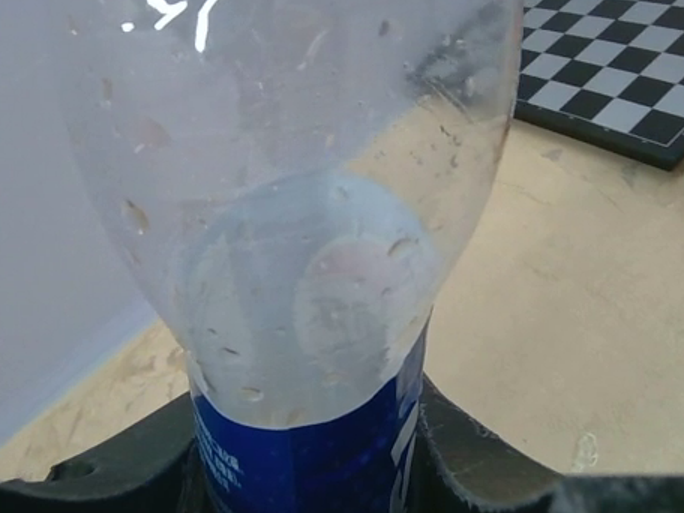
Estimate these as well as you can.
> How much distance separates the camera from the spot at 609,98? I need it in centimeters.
51.6 centimeters
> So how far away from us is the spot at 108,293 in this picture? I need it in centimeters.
58.1 centimeters
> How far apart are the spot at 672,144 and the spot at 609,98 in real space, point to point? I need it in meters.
0.082 meters
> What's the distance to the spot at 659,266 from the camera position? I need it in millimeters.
416 millimeters
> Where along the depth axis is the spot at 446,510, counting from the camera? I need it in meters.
0.064 meters
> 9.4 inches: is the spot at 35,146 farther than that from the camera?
yep
